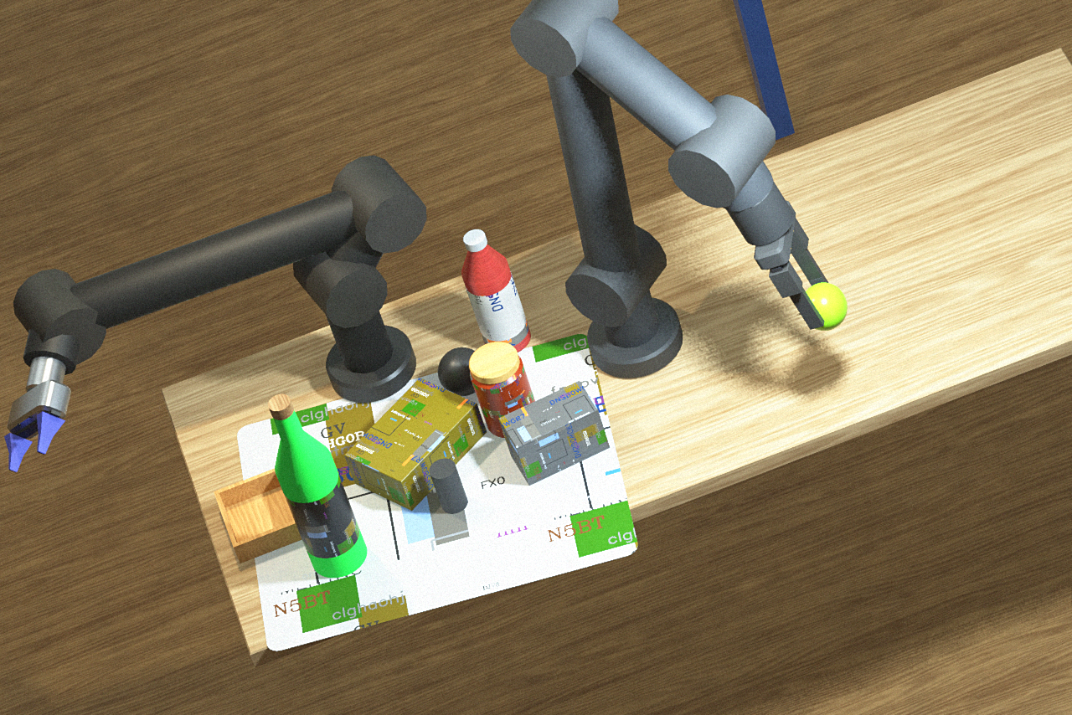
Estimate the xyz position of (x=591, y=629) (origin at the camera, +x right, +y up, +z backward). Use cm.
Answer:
(8.4, -41.1, -630.4)

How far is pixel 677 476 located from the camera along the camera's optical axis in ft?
18.049

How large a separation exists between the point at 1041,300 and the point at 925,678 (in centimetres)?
75.7

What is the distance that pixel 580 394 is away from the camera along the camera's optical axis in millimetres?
5537

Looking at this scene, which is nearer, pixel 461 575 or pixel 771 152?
pixel 461 575

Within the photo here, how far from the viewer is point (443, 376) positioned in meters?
5.661

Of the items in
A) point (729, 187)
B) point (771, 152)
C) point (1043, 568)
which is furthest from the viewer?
point (771, 152)

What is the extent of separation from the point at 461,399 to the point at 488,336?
0.458 feet

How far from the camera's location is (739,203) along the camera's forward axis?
5.243 meters

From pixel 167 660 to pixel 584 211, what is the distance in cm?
135.7

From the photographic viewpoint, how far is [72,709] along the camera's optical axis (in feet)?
21.099

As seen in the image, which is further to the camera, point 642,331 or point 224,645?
point 224,645

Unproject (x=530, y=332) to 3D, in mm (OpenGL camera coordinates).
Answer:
(-8, 34, -5752)

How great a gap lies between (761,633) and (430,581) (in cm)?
89.6

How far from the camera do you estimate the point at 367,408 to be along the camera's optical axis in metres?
5.723

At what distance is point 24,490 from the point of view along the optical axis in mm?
6793

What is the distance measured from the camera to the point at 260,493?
5649mm
